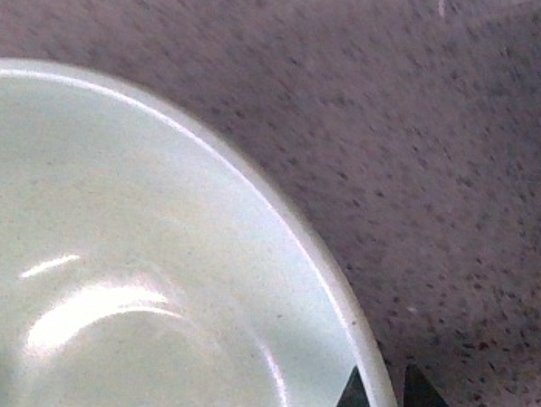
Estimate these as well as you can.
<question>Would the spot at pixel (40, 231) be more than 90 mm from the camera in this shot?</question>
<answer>Yes</answer>
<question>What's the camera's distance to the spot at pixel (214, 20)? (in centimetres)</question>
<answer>That's 20 cm.</answer>
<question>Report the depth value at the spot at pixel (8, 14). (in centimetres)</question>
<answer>The spot at pixel (8, 14) sits about 22 cm away.</answer>
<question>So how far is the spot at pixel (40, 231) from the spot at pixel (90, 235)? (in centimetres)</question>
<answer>About 1 cm.</answer>
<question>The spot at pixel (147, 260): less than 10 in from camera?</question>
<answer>Yes</answer>
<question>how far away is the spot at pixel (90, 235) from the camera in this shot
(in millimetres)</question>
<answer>The camera is 139 mm from the spot at pixel (90, 235).</answer>
